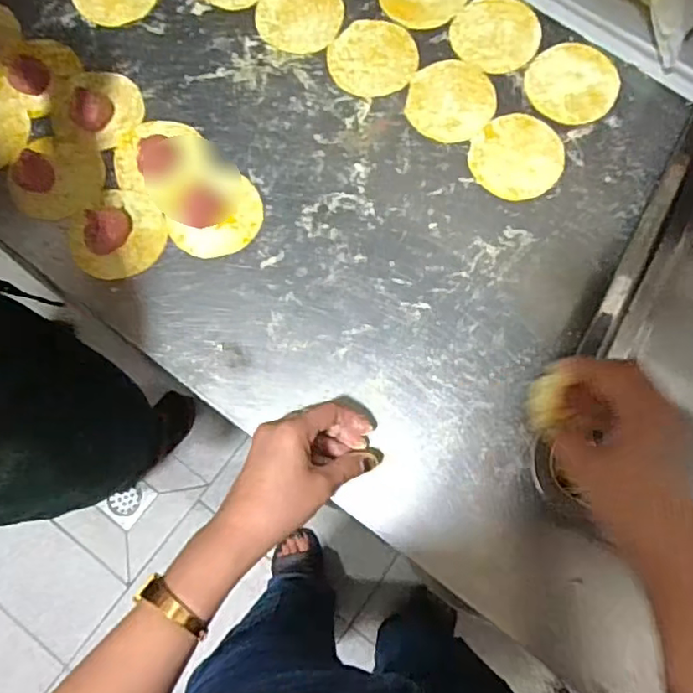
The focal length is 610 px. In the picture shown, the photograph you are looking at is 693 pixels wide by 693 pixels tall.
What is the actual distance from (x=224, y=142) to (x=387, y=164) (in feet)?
0.49

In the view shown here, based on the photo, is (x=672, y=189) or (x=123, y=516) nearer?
(x=672, y=189)

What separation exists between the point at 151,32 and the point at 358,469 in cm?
45.4

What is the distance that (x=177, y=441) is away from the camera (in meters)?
1.30

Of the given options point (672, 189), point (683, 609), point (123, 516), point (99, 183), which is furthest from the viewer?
point (123, 516)

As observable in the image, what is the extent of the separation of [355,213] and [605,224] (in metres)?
0.22

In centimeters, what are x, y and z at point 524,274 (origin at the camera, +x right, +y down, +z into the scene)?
(15.3, -6.2, 52.8)

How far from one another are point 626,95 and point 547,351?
258mm

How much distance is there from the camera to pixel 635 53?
57.7cm

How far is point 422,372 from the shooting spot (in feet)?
1.66

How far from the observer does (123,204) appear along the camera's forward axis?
21.13 inches

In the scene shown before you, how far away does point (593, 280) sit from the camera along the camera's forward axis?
53.0 cm

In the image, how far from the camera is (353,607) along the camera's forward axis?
121.8cm

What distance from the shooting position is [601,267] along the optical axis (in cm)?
53.3

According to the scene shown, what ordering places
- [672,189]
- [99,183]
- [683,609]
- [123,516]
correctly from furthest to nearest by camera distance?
[123,516] → [99,183] → [672,189] → [683,609]

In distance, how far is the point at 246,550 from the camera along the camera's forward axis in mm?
386

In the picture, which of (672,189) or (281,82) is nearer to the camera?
(672,189)

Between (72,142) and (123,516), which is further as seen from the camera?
(123,516)

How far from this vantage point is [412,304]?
52.3cm

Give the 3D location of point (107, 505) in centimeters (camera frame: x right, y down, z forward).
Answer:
(-48.5, 32.3, 125.0)

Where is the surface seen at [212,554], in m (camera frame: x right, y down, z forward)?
(-0.083, 0.129, 0.383)

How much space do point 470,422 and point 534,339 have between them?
89mm

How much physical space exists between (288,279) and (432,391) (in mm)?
155
